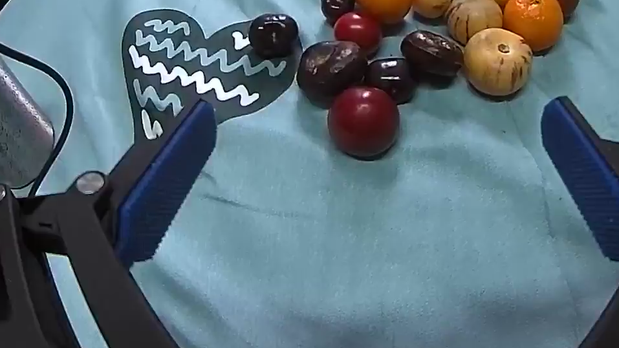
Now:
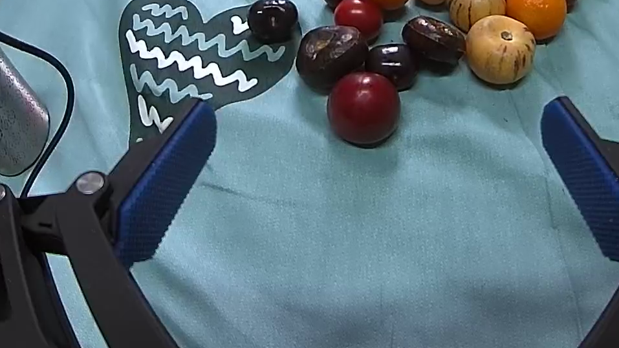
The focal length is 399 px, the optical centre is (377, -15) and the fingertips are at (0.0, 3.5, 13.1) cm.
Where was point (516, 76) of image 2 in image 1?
[513, 88]
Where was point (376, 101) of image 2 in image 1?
[376, 114]
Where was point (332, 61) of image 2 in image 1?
[332, 76]
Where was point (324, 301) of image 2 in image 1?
[326, 309]
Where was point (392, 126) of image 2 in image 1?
[392, 139]
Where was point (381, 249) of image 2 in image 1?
[381, 259]
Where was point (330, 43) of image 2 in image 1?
[330, 57]
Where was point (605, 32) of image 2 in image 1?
[601, 42]
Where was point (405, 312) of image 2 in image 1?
[405, 319]
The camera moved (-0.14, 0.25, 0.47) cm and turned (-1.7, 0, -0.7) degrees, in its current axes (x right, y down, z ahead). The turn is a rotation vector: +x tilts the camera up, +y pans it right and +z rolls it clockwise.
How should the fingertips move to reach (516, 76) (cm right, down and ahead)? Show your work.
Same point in image 1: (513, 88)
Lens distortion: small
Without the rotation = (513, 88) rotated by (1.7, 0, 0.7) degrees = (511, 77)
Shift in x = 511 − 516 = -5 px, too small to triangulate
Depth by eye ≈ 23.2 cm
Right of the camera ≈ 8.6 cm
Down from the camera ≈ 5.7 cm
Offset = (right, down, depth) − fingertips = (8.6, 5.7, 23.2) − (0.0, 3.5, 13.1) = (8.6, 2.2, 10.1) cm
Would the fingertips close on that exact spot? no
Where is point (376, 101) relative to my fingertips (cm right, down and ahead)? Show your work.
Same point in image 1: (376, 114)
Lens distortion: small
Without the rotation = (376, 114) rotated by (1.7, 0, 0.7) degrees = (375, 101)
Shift in x = 375 − 376 = -1 px, too small to triangulate
Depth by eye ≈ 20.3 cm
Right of the camera ≈ 0.0 cm
Down from the camera ≈ 6.1 cm
Offset = (right, down, depth) − fingertips = (0.0, 6.1, 20.3) − (0.0, 3.5, 13.1) = (0.0, 2.6, 7.2) cm
Would the fingertips close on that exact spot? no
